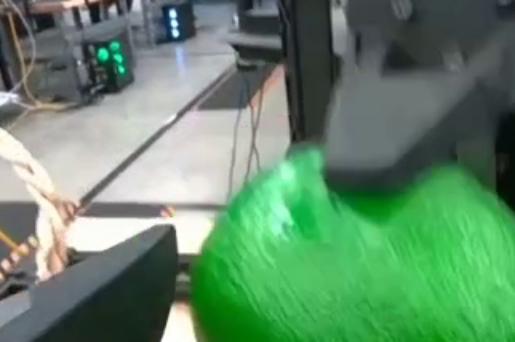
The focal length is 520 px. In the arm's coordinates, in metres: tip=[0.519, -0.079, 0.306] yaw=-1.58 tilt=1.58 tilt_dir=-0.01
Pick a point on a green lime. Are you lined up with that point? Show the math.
Green lime: pixel (376, 304)
Where the gripper would land if lowered straight down: (355, 255)
Offset right in the picture ≈ 0.001 m
Offset up in the picture ≈ -0.028 m
Picture right, in the arm's axes = (cos(yaw), sin(yaw)) = (cos(-1.58), sin(-1.58)) = (-0.009, -1.000)
Picture up, in the arm's axes = (-sin(yaw), cos(yaw)) = (1.000, -0.009)
Move = offset right * picture right + offset up * picture up = 0.001 * (-0.009, -1.000) + (-0.028) * (1.000, -0.009) = (-0.028, -0.001) m
New position = tip + move = (0.519, -0.079) + (-0.028, -0.001) = (0.491, -0.080) m
Distance to move = sqrt((-0.028)^2 + (-0.001)^2) = 0.028 m
Lined up (within 0.02 m)? 0.028 >= 0.02, so no
